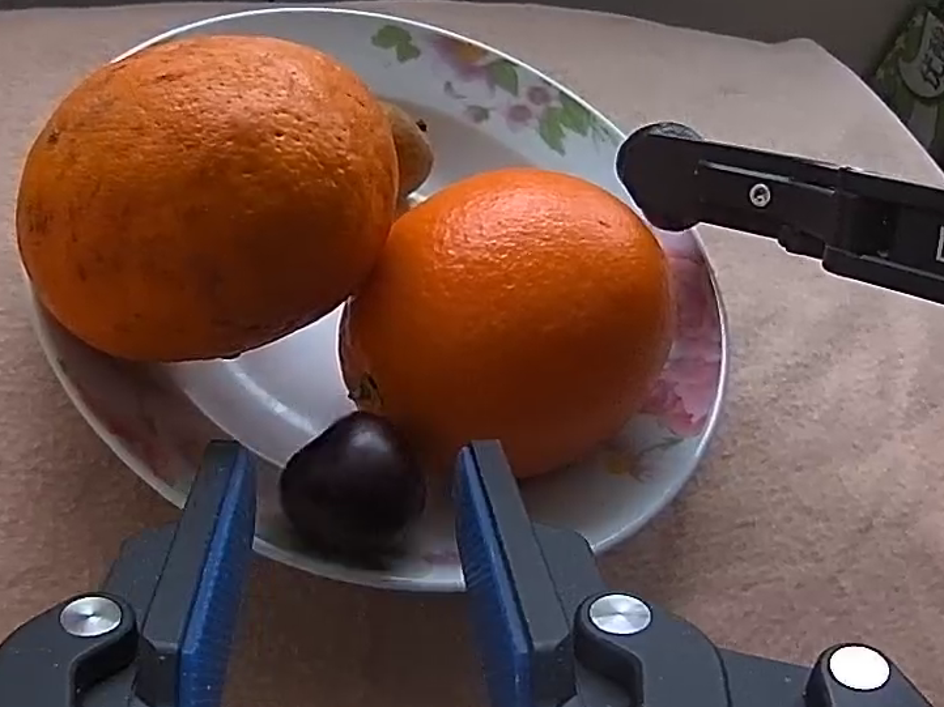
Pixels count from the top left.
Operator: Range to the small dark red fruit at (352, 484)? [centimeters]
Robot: 13.4 centimeters
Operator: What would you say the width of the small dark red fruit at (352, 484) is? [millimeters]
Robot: 26 millimeters
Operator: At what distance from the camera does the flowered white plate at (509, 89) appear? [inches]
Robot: 9.7 inches
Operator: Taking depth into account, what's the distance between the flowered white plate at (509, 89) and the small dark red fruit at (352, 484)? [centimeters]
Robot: 15.4 centimeters
